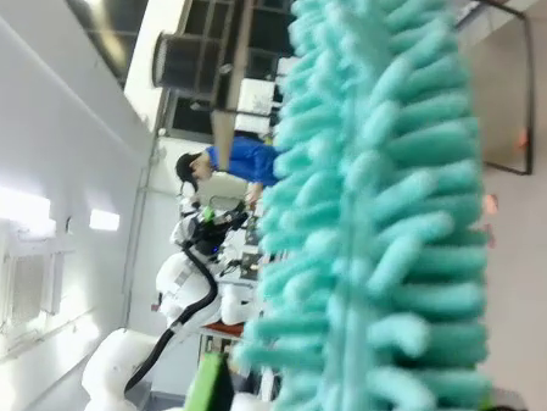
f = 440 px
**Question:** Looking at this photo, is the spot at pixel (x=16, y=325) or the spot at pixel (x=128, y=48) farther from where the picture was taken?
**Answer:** the spot at pixel (x=128, y=48)

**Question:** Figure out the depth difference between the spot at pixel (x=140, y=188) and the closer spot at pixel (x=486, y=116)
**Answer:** 457 centimeters

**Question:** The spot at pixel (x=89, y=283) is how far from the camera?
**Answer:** 394 centimeters

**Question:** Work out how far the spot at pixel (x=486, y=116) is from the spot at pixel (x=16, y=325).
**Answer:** 296 centimeters

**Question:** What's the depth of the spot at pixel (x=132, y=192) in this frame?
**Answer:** 486 centimeters

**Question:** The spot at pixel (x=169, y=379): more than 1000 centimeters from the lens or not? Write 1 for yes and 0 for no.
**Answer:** 0

